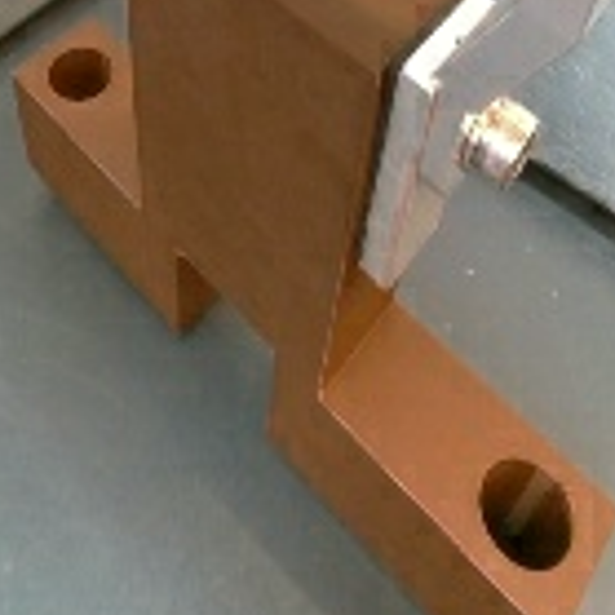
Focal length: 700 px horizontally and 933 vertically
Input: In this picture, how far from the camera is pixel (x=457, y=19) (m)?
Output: 0.117 meters from the camera.
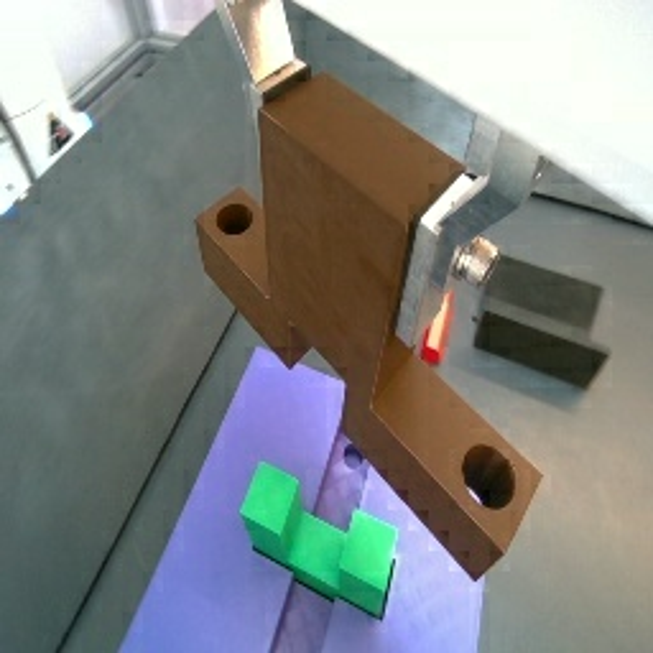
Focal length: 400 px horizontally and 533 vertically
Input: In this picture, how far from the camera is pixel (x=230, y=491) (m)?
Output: 0.328 meters from the camera.
